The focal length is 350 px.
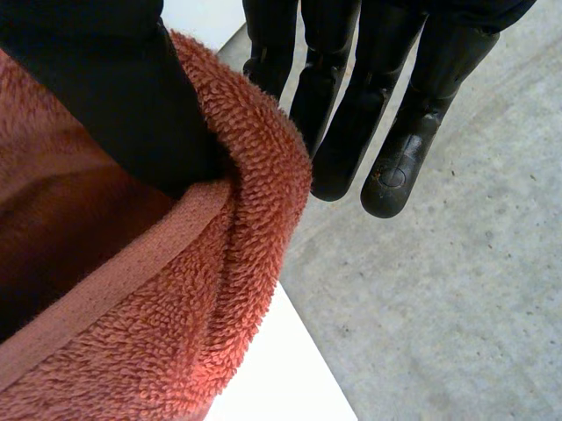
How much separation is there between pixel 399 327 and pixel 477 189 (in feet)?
0.974

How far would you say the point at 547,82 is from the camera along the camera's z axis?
1.960ft

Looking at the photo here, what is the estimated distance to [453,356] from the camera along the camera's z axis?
0.613m

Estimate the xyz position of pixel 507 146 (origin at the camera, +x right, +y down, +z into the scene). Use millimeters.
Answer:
(410, -109, 614)

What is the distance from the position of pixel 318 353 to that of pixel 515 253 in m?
0.414

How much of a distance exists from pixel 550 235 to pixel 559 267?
0.052 metres

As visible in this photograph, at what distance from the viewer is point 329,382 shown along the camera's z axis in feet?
2.218

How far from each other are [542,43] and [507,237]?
1.151 ft

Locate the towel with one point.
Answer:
(176,333)

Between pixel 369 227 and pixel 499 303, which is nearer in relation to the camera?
pixel 499 303

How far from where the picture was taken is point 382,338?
673mm

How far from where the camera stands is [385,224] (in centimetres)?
69.6

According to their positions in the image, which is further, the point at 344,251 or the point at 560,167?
the point at 344,251

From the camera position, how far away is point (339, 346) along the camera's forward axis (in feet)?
2.329

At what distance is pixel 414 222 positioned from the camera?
67.3cm

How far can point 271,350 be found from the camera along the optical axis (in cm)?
58.8

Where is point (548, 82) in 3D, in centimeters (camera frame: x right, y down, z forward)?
(47.2, -21.8, 59.7)
